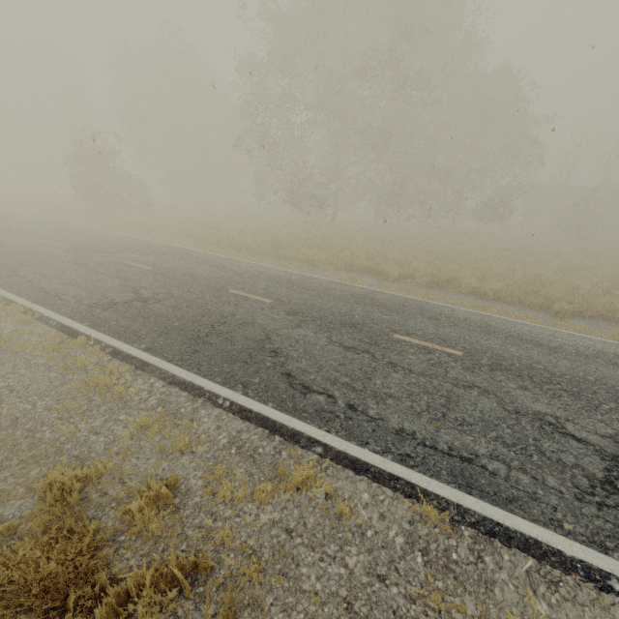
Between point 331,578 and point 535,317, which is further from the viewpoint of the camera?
point 535,317

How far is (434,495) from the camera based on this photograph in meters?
3.71

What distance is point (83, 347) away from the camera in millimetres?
6258

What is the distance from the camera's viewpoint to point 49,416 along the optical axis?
457 centimetres

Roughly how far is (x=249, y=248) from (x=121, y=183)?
16522 millimetres

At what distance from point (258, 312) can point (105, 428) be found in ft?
13.8

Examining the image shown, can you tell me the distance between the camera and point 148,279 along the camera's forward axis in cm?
974

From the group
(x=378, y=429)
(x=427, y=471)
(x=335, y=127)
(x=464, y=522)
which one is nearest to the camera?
(x=464, y=522)

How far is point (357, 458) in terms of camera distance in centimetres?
411

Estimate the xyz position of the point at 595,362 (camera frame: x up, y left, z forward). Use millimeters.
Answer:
(-1179, -6392, 6922)

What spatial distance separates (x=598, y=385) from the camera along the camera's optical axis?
5992 mm

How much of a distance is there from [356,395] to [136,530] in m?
3.39

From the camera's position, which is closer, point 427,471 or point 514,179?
point 427,471

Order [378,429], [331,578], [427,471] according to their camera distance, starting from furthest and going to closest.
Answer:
[378,429]
[427,471]
[331,578]

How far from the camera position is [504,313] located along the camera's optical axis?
10.2 m

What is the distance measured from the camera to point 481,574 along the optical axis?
3.08 m

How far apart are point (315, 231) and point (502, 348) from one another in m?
17.0

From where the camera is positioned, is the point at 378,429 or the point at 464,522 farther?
the point at 378,429

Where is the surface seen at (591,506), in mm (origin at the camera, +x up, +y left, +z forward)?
(-2329, -3336, 3662)

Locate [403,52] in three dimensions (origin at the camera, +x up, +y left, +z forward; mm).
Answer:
(13288, -4880, 16016)

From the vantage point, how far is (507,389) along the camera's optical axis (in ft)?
18.5
